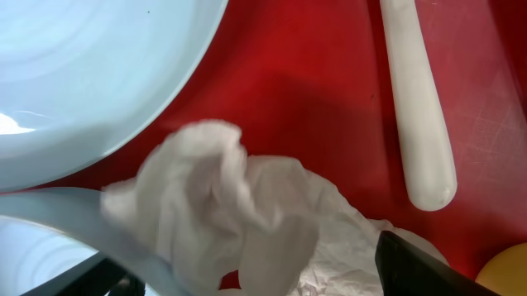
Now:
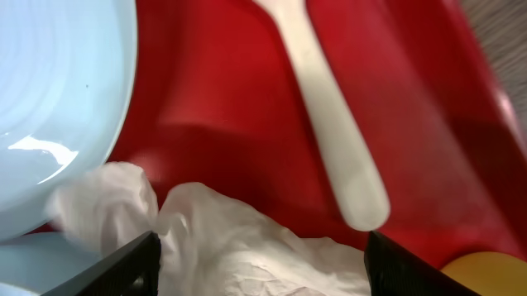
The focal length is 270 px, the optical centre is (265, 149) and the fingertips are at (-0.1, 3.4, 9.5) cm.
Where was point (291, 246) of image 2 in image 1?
[358, 224]
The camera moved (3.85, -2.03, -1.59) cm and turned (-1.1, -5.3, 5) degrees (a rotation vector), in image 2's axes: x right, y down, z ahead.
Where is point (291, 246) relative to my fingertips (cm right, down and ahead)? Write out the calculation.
Same point in image 1: (358, 224)
Lens distortion: small
Without the rotation = (358, 224) rotated by (1.1, 5.3, -5) degrees = (393, 211)
Shift in x = 393 - 291 = 102 px
Pixels from centre = 393 - 265 = 128 px
Depth = (focal length * move right - pixels from centre * move ahead) / shift = (270 * 3.85 - 128 * (-1.59)) / 102 = (1039.5 - (-203.52)) / 102 = 1243.02 / 102 = 12.2 cm
Right of the camera = (x - centre x) * depth / focal length = (291 - 265) * 12.2 / 270 = 1.2 cm
Down from the camera = (y - centre y) * depth / focal length = (246 - 149) * 12.2 / 270 = 4.4 cm
From the fingertips = (right, down, depth) - fingertips = (1.2, 4.4, 12.2) - (-0.1, 3.4, 9.5) = (1.3, 1.0, 2.7) cm
Is that point where the fingertips would close? no
